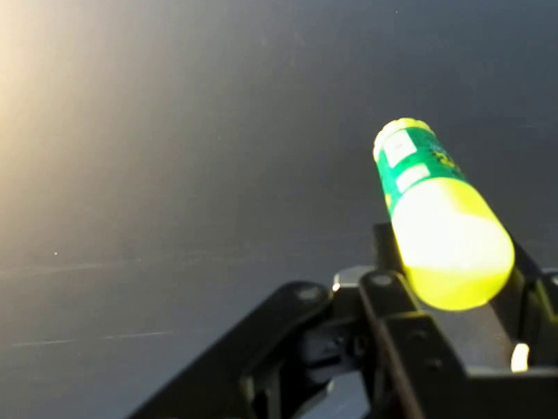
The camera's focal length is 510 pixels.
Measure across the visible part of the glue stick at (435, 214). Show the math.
True span ≈ 2.9 cm
Endpoints: (396, 242), (474, 188)
Apparent span = √((474 − 396)² + (242 − 188)²) = 95 px
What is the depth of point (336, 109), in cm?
30.4
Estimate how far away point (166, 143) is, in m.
0.308
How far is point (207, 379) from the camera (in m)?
0.091
